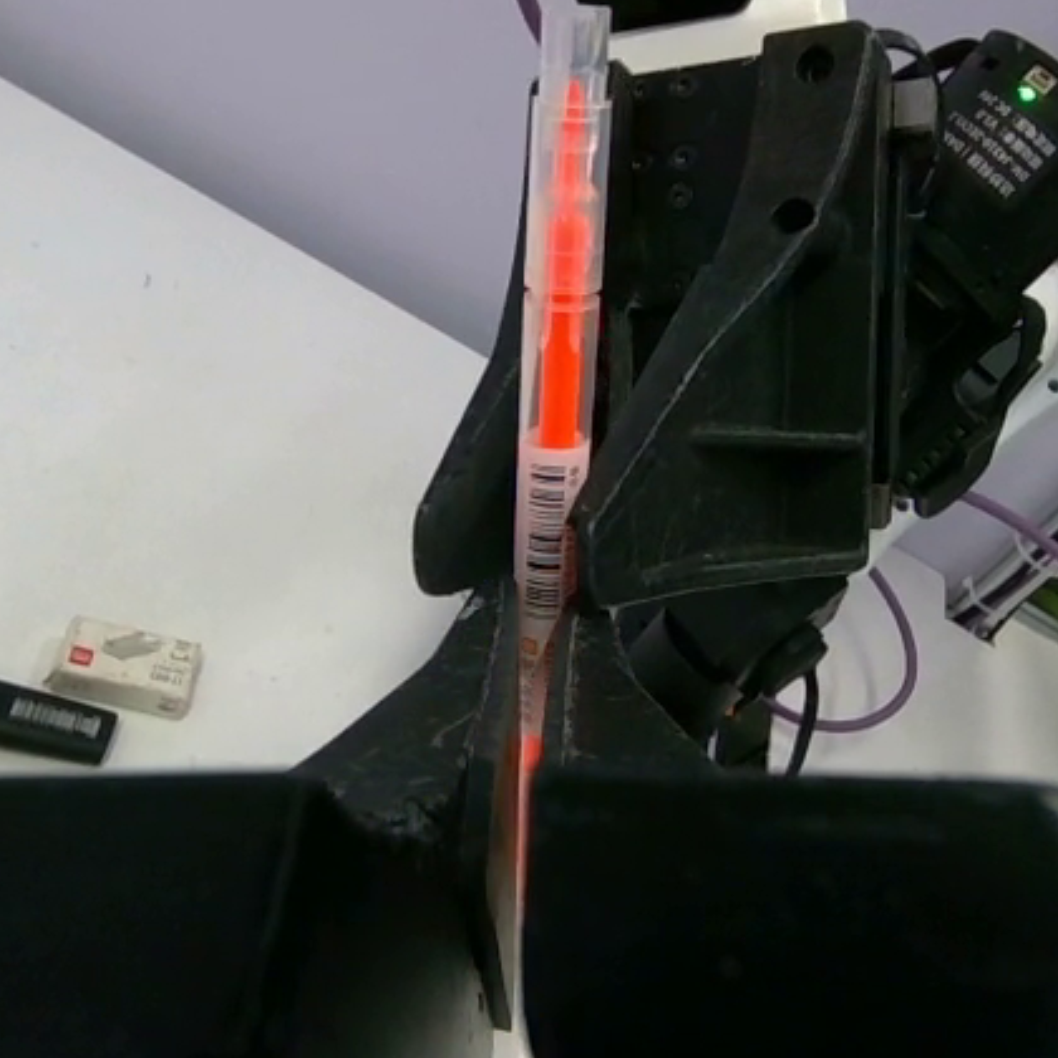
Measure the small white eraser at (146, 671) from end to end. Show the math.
True span: about 5.4 cm
Edge pixels: (59, 653), (195, 682)
Span in the image = sqrt((195 - 59)^2 + (682 - 653)^2) = 139 px
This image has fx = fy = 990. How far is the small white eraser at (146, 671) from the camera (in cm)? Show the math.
Depth = focal length * true span / span in the image = 990 * 5.4 / 139 = 38.5 cm
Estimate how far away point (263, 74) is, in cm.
69.9
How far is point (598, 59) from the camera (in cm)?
11.7
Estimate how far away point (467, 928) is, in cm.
7.1
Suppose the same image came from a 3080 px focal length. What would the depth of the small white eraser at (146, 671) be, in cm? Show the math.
Depth = focal length * true span / span in the image = 3080 * 5.4 / 139 = 119.7 cm
